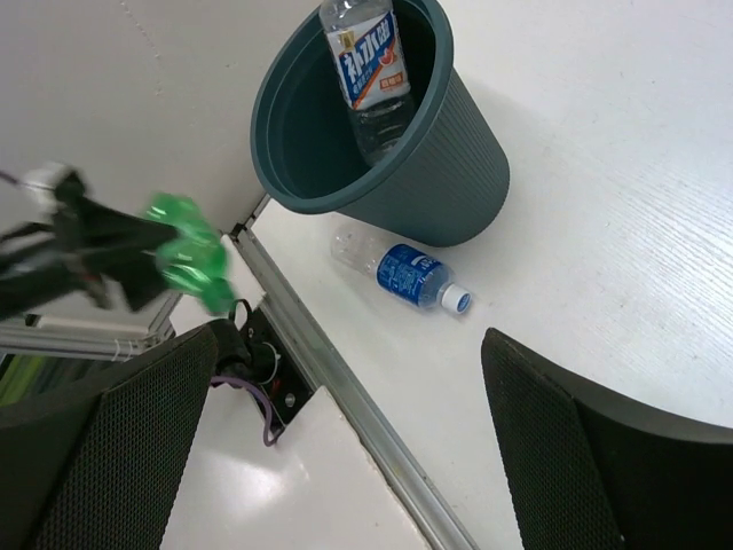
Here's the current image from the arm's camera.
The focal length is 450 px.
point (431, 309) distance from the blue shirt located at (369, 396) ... not visible
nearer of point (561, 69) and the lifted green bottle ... the lifted green bottle
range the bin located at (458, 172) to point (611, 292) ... 8.1 in
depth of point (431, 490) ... 21.0 in
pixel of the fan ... no fan in view
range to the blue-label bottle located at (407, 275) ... 21.5 in
